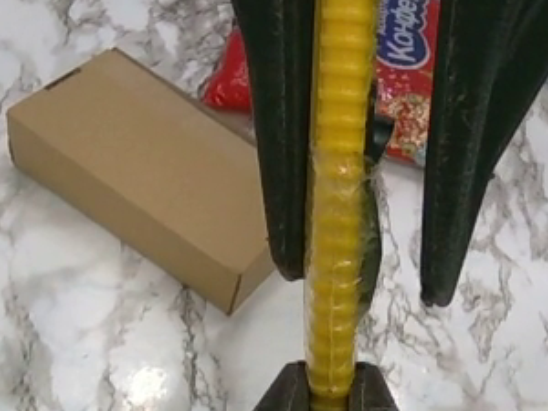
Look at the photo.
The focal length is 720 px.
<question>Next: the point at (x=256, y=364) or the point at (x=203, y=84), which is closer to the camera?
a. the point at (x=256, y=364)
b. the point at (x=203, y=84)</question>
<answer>a. the point at (x=256, y=364)</answer>
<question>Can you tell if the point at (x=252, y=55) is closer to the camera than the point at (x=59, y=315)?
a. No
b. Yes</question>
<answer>b. Yes</answer>
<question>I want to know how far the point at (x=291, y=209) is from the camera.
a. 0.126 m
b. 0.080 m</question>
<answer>a. 0.126 m</answer>
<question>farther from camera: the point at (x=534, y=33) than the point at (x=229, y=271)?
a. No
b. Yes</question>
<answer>a. No</answer>
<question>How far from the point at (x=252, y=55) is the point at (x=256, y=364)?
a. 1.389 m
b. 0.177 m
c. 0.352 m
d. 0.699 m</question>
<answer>c. 0.352 m</answer>
